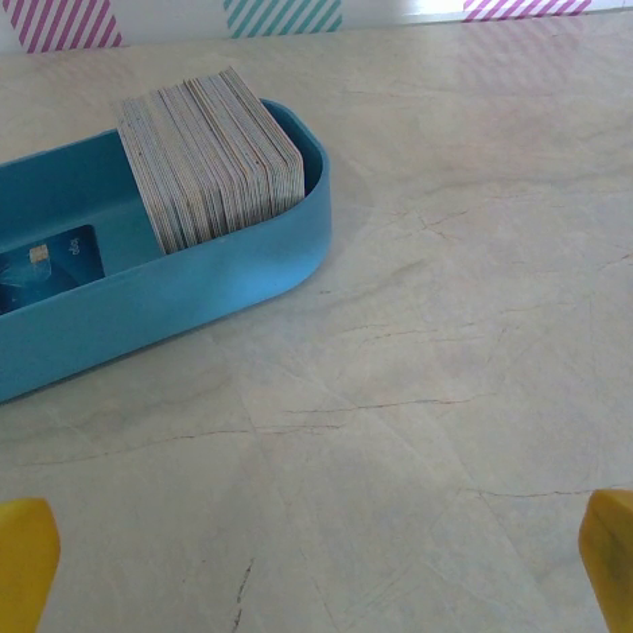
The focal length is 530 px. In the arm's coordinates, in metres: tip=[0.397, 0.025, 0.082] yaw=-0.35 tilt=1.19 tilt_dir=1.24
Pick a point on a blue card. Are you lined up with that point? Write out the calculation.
Blue card: at (42, 270)
Where the gripper would land if lowered straight down: (331, 622)
Offset right in the picture ≈ -0.128 m
Offset up in the picture ≈ 0.144 m
Picture right, in the arm's axes = (cos(yaw), sin(yaw)) = (cos(-0.35), sin(-0.35)) = (0.939, -0.343)
Picture up, in the arm's axes = (-sin(yaw), cos(yaw)) = (0.343, 0.939)
Move = offset right × picture right + offset up × picture up = -0.128 × (0.939, -0.343) + 0.144 × (0.343, 0.939) = (-0.071, 0.179) m
New position = tip + move = (0.397, 0.025) + (-0.071, 0.179) = (0.326, 0.204) m
Length of the move = √((-0.071)² + 0.179²) = 0.193 m
Lined up (within 0.02 m)? 0.193 ≥ 0.02, so no
